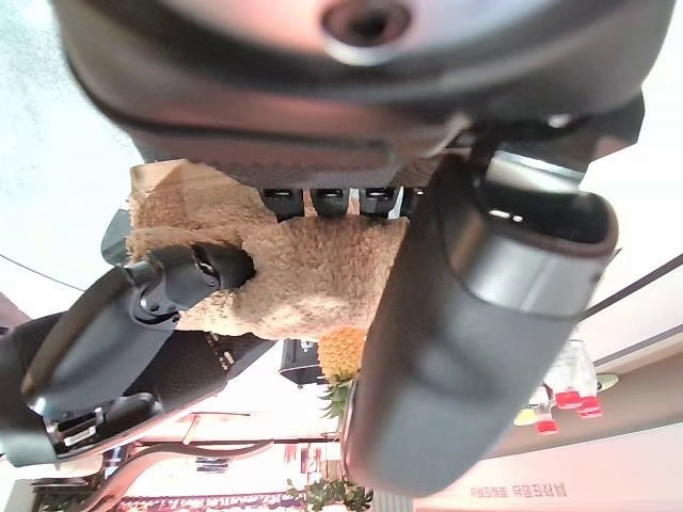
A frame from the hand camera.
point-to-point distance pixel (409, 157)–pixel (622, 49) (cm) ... 3
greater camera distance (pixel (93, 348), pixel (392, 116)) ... pixel (93, 348)
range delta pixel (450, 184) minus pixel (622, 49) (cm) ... 2
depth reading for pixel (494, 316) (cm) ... 6
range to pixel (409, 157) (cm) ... 7
